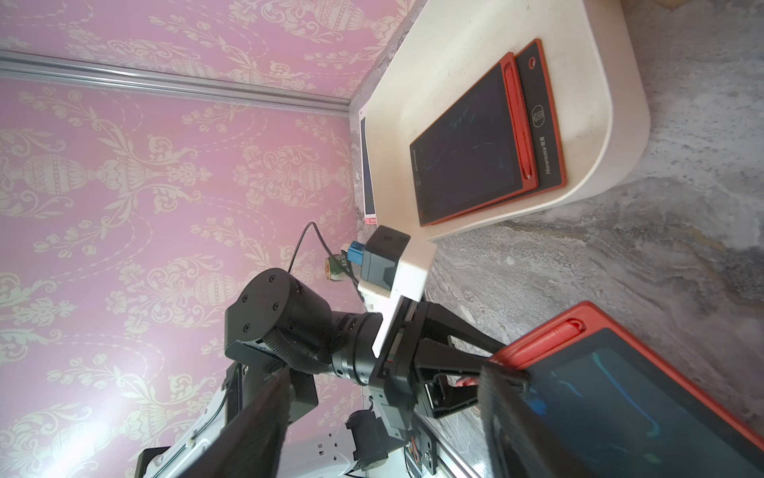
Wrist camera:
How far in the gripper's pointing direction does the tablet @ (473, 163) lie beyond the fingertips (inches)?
Depth-wise, along the approach, the tablet @ (473, 163) lies in front of the fingers by 11.5 inches.
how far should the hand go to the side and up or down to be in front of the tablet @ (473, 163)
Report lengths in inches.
Lining up the fingers on the tablet @ (473, 163) means moving them 4.6 inches to the right and 0.3 inches up.
